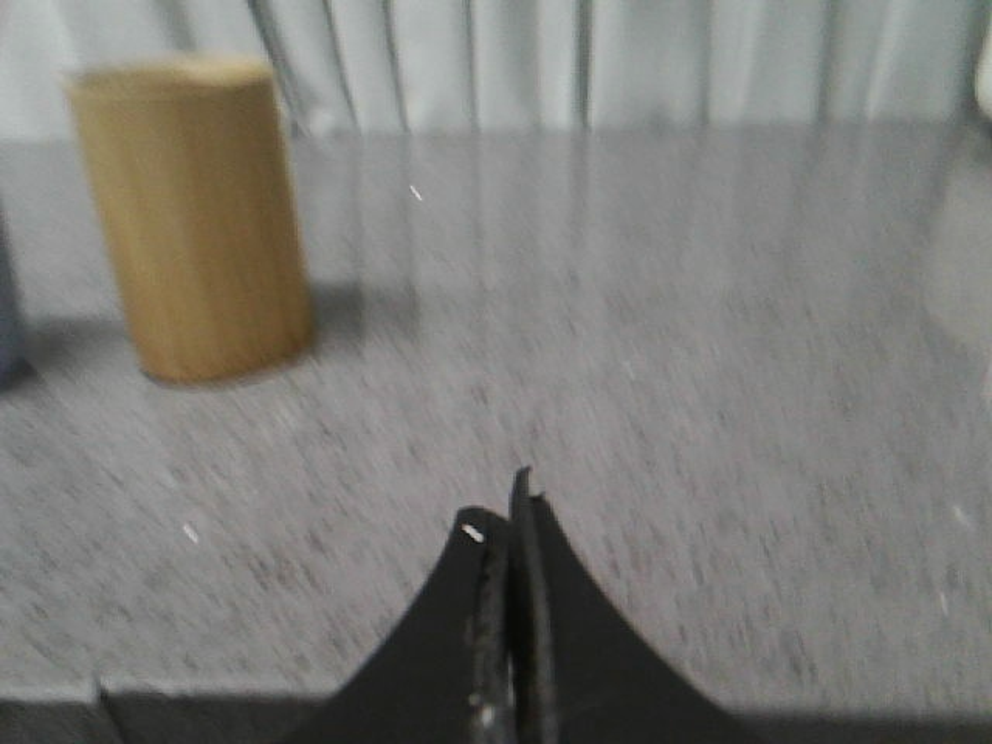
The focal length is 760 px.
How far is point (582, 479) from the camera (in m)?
0.268
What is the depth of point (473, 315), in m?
0.385
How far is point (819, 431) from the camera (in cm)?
28.6
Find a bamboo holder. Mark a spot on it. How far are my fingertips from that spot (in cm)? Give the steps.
Where the fingertips would meet: at (510, 563), depth ≈ 11.7 cm
Bamboo holder: at (194, 217), depth ≈ 28.7 cm
Forward = object depth − fingertip depth = 28.7 − 11.7 = 17.0 cm
Right of the fingertips ≈ -11.4 cm
Down from the fingertips ≈ -8.3 cm
Distance = √(forward² + right² + down²) = √(17.0² + (-11.4)² + (-8.3)²) = 22.1 cm
